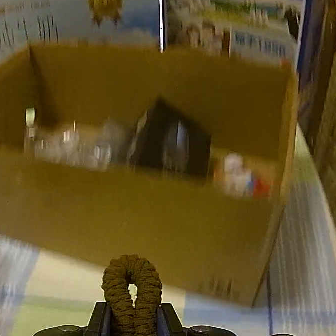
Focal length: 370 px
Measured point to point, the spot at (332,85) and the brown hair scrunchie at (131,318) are 56.5 cm apart.
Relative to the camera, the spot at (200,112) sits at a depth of 44.4 cm.
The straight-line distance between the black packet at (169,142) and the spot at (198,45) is 24.0 cm.
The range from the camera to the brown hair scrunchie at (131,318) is 12.6 cm.
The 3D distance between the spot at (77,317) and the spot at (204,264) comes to 12.1 cm.
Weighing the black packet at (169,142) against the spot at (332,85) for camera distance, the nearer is the black packet at (169,142).
